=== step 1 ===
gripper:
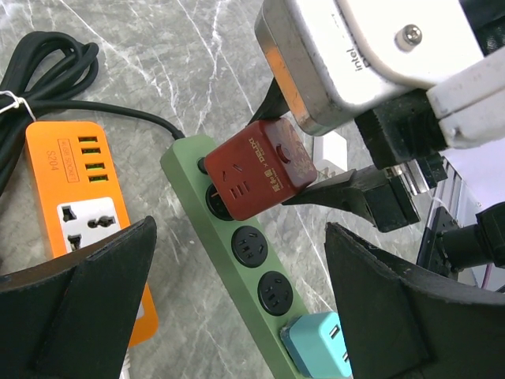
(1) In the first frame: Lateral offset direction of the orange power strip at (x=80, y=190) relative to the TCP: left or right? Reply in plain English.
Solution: I'm going with left.
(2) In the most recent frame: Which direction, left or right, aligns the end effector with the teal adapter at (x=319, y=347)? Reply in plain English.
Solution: That's right.
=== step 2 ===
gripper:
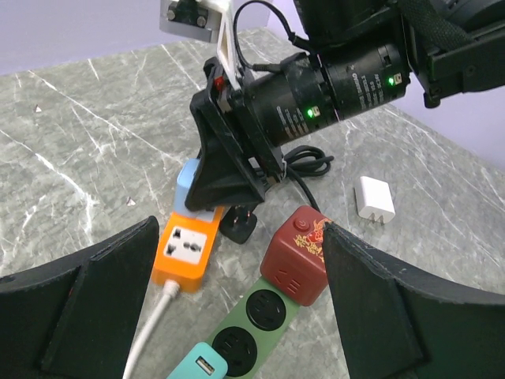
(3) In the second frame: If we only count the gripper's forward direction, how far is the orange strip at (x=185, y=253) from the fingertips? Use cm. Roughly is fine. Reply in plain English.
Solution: 6 centimeters from the fingertips.
